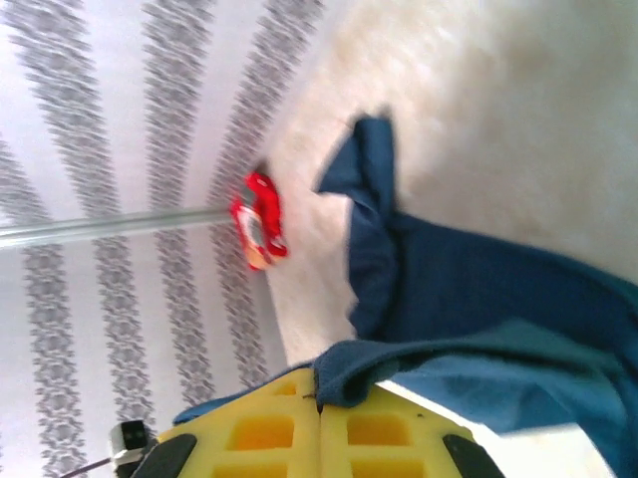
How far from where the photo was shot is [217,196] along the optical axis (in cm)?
96.3

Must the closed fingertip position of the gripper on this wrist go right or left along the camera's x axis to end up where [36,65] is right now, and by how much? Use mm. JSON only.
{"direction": "left", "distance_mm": 335}

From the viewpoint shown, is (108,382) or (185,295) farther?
(185,295)

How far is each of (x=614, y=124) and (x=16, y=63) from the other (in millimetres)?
590

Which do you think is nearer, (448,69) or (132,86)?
(448,69)

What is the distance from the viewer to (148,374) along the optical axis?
865 millimetres

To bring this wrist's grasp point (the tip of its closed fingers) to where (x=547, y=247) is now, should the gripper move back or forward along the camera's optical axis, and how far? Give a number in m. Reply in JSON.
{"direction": "forward", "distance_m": 0.207}

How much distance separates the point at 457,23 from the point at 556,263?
0.23m

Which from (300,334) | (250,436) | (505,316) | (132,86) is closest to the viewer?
(250,436)

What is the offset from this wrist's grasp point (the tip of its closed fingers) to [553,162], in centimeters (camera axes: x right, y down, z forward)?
(17.3, -9.5, 19.4)

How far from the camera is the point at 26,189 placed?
70.6cm

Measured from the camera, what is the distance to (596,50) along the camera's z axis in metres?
0.25

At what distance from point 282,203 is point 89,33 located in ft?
1.44

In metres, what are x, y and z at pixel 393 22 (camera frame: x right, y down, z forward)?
(0.080, -0.240, 0.422)

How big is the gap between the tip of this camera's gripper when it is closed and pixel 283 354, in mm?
909

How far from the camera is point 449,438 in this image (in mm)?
62

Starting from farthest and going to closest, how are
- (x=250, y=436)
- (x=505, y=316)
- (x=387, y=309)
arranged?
(x=387, y=309), (x=505, y=316), (x=250, y=436)

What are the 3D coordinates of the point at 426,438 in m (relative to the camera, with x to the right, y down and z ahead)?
(0.017, 0.031, 0.063)

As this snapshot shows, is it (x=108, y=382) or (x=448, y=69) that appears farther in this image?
(x=108, y=382)

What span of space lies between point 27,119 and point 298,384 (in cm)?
64.0

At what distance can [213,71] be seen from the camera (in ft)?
1.78

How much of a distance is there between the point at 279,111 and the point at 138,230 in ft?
1.64

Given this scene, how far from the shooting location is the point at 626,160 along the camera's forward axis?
245 mm

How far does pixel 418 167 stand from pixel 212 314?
69.9cm

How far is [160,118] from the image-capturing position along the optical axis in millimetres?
613

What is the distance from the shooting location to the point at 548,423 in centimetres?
31.1

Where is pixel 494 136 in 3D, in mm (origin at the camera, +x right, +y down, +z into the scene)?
(148, -90, 329)
